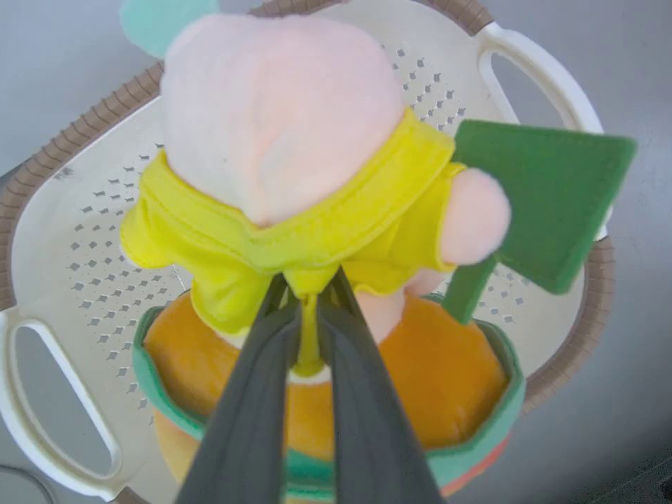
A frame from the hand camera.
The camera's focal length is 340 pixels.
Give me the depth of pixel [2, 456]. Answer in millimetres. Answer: 345 mm.
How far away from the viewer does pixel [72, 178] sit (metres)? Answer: 0.183 m.
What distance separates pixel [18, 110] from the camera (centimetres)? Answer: 22.5 cm.
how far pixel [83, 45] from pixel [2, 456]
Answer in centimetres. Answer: 44.0 cm.
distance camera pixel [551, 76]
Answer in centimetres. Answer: 15.6 cm.
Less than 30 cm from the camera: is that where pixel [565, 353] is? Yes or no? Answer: Yes.
